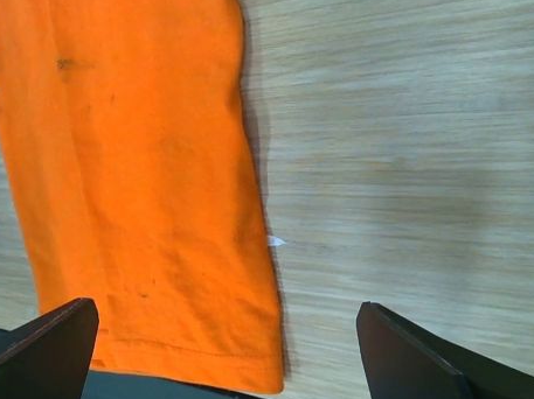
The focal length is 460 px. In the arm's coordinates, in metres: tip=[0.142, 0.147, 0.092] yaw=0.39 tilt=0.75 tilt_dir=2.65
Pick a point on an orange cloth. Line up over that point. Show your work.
Orange cloth: at (111, 71)
Going straight down, the gripper lands at: (316, 245)
Error right in the image ~ -0.116 m
Error up in the image ~ 0.080 m
Image right, in the arm's axes = (cos(yaw), sin(yaw)) = (cos(0.39), sin(0.39)) = (0.925, 0.380)
Image up, in the arm's axes = (-sin(yaw), cos(yaw)) = (-0.380, 0.925)
Move = error right * image right + error up * image up = -0.116 * (0.925, 0.380) + 0.080 * (-0.380, 0.925) = (-0.138, 0.030) m
New position = tip + move = (0.142, 0.147) + (-0.138, 0.030) = (0.004, 0.177) m
Distance to move = sqrt((-0.138)**2 + 0.030**2) = 0.141 m
Already lined up (within 0.02 m)? 0.141 >= 0.02, so no
